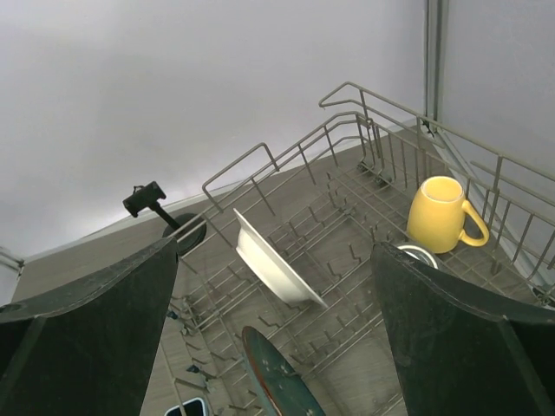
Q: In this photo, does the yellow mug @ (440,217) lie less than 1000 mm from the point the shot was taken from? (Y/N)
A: Y
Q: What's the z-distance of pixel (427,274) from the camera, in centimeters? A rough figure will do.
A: 10 cm
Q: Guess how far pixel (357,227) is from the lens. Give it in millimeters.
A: 661 mm
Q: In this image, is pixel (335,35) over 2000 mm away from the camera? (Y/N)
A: N
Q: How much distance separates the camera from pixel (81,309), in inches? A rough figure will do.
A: 3 in
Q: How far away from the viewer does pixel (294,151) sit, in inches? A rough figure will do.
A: 33 in
